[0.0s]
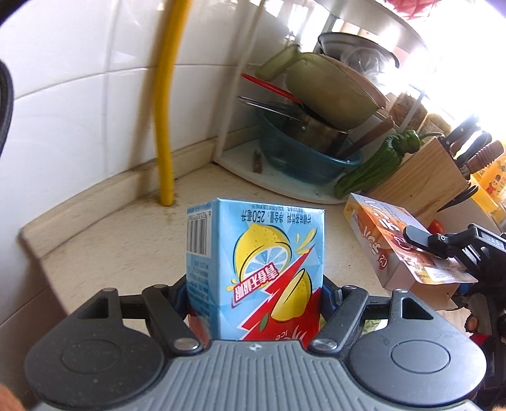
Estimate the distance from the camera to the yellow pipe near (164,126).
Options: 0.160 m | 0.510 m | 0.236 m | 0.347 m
0.236 m
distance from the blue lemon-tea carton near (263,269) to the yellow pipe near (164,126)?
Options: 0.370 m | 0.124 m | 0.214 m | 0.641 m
0.214 m
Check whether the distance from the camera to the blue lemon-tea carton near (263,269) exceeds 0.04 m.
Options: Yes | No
Yes
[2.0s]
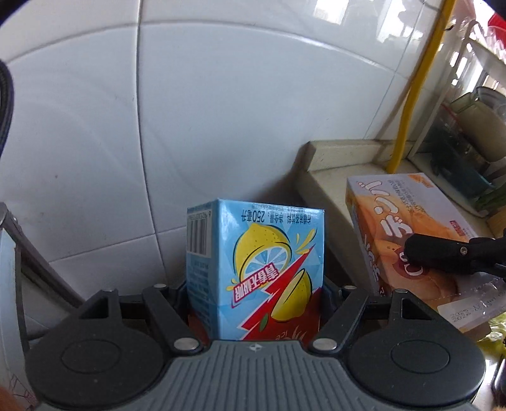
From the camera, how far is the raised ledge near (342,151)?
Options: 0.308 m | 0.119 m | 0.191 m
0.308 m
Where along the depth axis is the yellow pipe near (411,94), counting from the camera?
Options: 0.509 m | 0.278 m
0.278 m
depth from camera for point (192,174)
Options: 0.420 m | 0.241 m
0.241 m
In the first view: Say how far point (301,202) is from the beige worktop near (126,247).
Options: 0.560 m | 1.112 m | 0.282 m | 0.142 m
0.282 m
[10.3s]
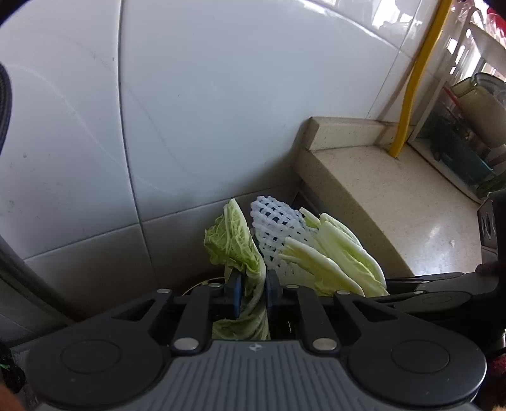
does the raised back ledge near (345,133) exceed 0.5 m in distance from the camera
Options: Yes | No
No
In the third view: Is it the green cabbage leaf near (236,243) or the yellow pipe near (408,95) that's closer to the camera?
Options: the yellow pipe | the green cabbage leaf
the green cabbage leaf
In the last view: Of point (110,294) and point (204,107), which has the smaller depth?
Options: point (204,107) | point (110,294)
point (204,107)
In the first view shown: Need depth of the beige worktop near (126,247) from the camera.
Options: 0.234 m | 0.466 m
0.234 m
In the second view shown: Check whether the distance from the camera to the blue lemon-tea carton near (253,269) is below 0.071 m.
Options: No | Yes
No
